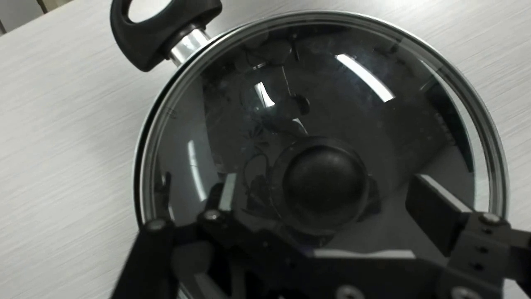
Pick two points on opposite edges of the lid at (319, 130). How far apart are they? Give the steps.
Physical span: about 23.8 cm
Edges: (149, 115), (500, 146)
Span in the image = sqrt((500 - 149)^2 + (146 - 115)^2) = 352 px
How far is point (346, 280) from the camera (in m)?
0.079
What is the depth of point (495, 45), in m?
0.330
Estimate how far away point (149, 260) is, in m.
0.091
